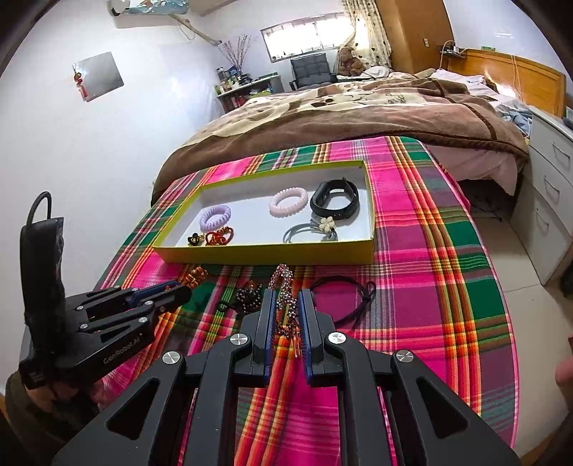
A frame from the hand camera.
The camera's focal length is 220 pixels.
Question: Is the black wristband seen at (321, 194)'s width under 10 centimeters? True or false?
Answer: true

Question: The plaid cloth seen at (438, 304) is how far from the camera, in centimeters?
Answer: Looking through the camera, the plaid cloth seen at (438, 304) is about 14.1 centimeters away.

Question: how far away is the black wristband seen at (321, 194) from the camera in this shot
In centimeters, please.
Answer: From the lens, the black wristband seen at (321, 194) is about 26.1 centimeters away.

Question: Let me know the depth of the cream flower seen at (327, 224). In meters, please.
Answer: From the viewpoint of this photo, the cream flower seen at (327, 224) is 0.221 meters away.

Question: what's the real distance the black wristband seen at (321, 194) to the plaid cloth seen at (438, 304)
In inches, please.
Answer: The plaid cloth seen at (438, 304) lies at a distance from the black wristband seen at (321, 194) of about 7.1 inches.

